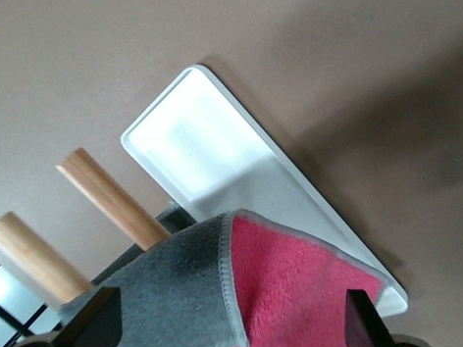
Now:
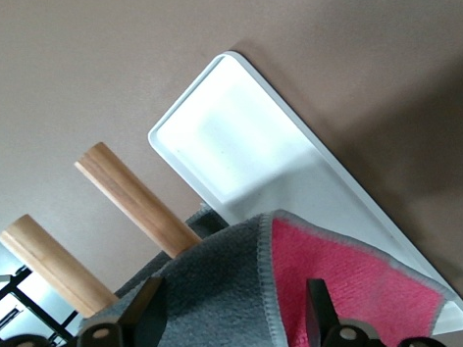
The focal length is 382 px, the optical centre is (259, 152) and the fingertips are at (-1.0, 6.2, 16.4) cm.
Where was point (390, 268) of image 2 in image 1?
[336, 258]
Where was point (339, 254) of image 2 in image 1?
[291, 246]
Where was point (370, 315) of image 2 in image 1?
[317, 298]
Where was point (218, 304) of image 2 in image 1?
[182, 293]
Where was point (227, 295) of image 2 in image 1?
[191, 284]
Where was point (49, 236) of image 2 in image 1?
[32, 231]
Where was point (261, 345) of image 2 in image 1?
[220, 325]
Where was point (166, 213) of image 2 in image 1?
[138, 210]
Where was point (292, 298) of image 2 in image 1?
[249, 284]
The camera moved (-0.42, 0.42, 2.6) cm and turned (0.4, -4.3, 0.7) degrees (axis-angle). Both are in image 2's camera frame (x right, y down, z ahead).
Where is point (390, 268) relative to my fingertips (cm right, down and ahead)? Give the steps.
Match in image 1: (336, 258)
Lens distortion: small
Without the rotation = (336, 258) rotated by (-0.4, 4.3, -0.7) degrees = (368, 262)
Disparity in x = 368 - 390 = -22 px
Pixels from centre = 368 - 259 = 109 px
Depth = (focal length * move right - pixels from centre * move ahead) / disparity = (382 * (-0.42) - 109 * 2.6) / (-22) = (-160.44 - 283.4) / (-22) = -443.84 / (-22) = 20.2 cm
Right of the camera = (x - centre x) * depth / focal length = (390 - 259) * 20.2 / 382 = 6.9 cm
Down from the camera = (y - centre y) * depth / focal length = (268 - 152) * 20.2 / 382 = 6.1 cm
From the fingertips = (right, down, depth) - fingertips = (6.9, 6.1, 20.2) - (-1.0, 6.2, 16.4) = (7.9, -0.1, 3.8) cm
Between the fingers? no
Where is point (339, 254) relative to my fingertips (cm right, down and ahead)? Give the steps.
Match in image 1: (291, 246)
Lens distortion: small
Without the rotation = (291, 246) rotated by (-0.4, 4.3, -0.7) degrees = (321, 249)
Disparity in x = 321 - 339 = -18 px
Pixels from centre = 321 - 259 = 62 px
Depth = (focal length * move right - pixels from centre * move ahead) / disparity = (382 * (-0.42) - 62 * 2.6) / (-18) = (-160.44 - 161.2) / (-18) = -321.64 / (-18) = 17.9 cm
Right of the camera = (x - centre x) * depth / focal length = (339 - 259) * 17.9 / 382 = 3.7 cm
Down from the camera = (y - centre y) * depth / focal length = (254 - 152) * 17.9 / 382 = 4.8 cm
From the fingertips = (right, down, depth) - fingertips = (3.7, 4.8, 17.9) - (-1.0, 6.2, 16.4) = (4.7, -1.4, 1.5) cm
Between the fingers? no
